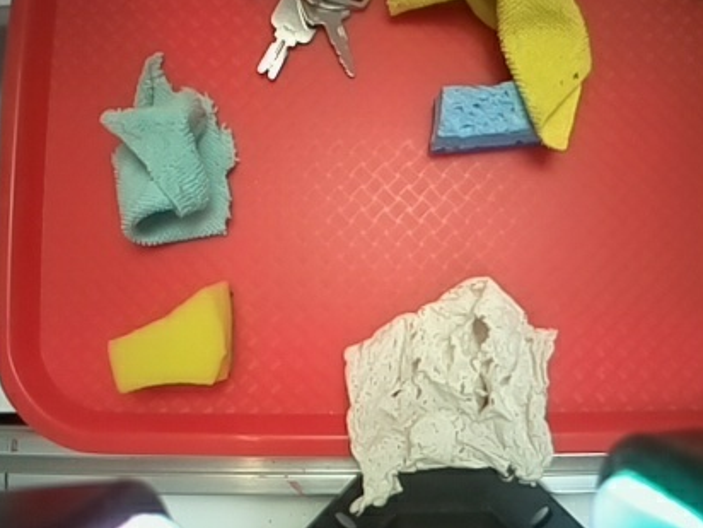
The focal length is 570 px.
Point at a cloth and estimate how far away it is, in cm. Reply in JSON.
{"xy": [171, 158], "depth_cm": 27.4}
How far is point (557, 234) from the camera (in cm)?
30.0
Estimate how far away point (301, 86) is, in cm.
29.9
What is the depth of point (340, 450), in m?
0.284
